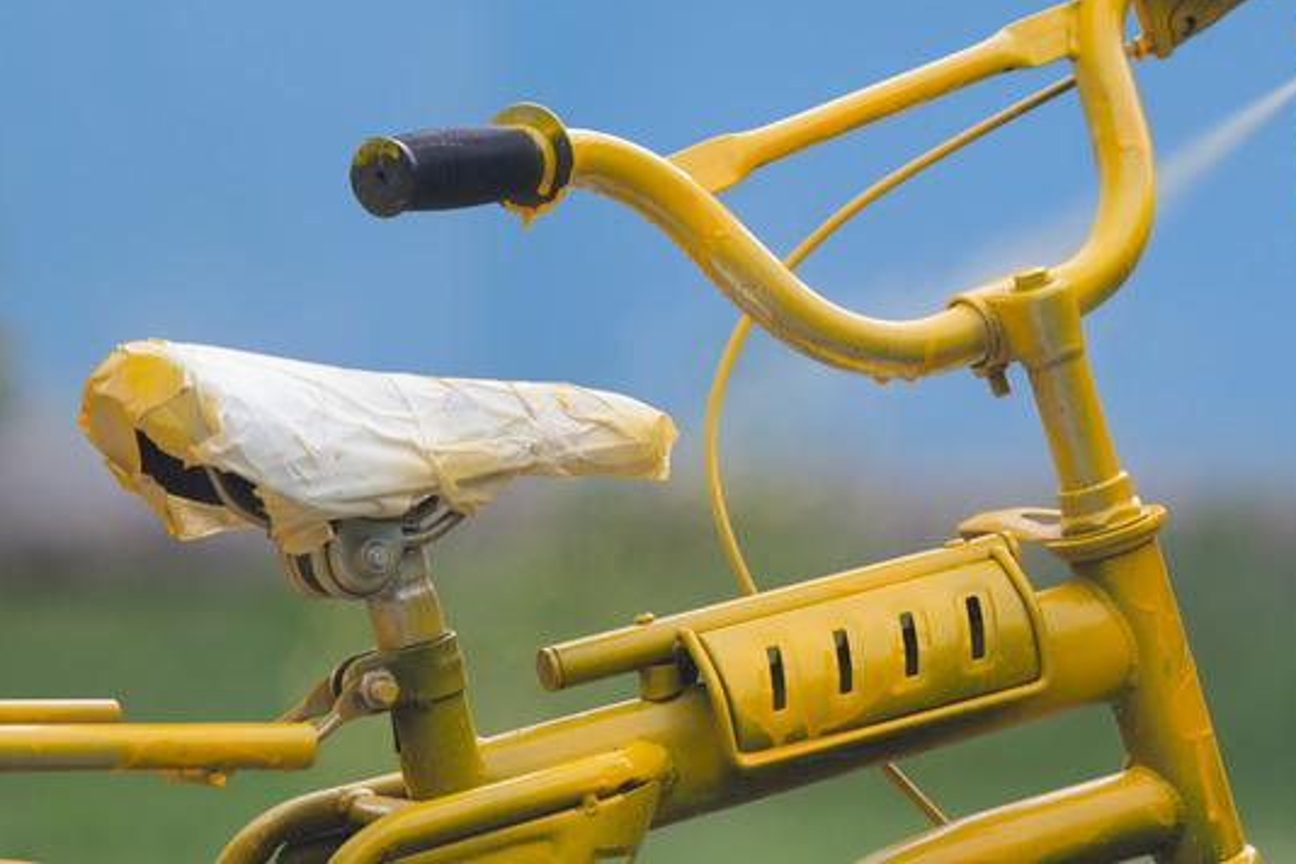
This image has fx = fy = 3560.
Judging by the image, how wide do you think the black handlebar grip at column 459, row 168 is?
Around 0.1 feet

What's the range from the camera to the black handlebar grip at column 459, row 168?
Around 4.3 feet

